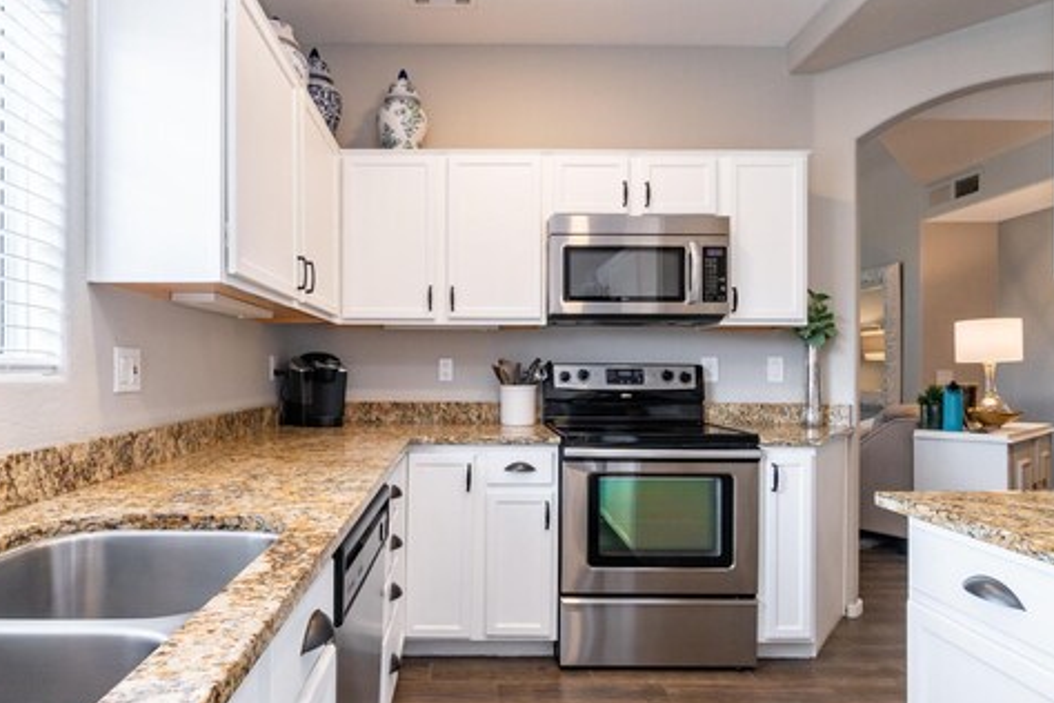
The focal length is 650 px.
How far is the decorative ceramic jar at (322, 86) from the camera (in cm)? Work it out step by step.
Endpoints: (306, 55), (338, 129)
Physical size ≈ 33.1 cm
Size in the image = √((338 - 306)² + (129 - 55)²) = 81 px
Distance = focal length × physical size / size in the image = 650 × 33.1 / 81 = 265.6 cm
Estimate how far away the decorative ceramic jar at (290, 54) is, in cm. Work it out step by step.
Endpoints: (272, 17), (305, 84)
Physical size ≈ 23.6 cm
Size in the image = √((305 - 272)² + (84 - 17)²) = 75 px
Distance = focal length × physical size / size in the image = 650 × 23.6 / 75 = 204.5 cm
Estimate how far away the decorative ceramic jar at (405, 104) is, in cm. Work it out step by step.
Endpoints: (402, 68), (402, 149)
Physical size ≈ 34.8 cm
Size in the image = 149 - 68 = 81 px
Distance = focal length × physical size / size in the image = 650 × 34.8 / 81 = 279.3 cm
